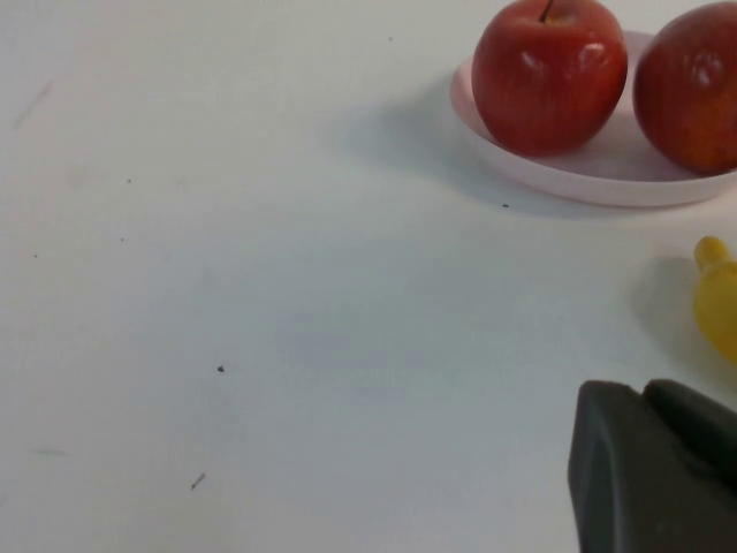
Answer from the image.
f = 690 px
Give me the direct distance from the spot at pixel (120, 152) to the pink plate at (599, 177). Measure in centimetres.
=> Approximately 27.6 centimetres.
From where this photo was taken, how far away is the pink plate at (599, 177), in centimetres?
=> I'd say 37.2 centimetres.
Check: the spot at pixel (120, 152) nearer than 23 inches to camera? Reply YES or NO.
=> YES
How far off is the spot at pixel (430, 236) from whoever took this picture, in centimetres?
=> 34.5 centimetres, roughly.
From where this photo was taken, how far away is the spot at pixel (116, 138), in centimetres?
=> The depth is 43.1 centimetres.
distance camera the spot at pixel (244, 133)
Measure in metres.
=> About 0.430 metres.
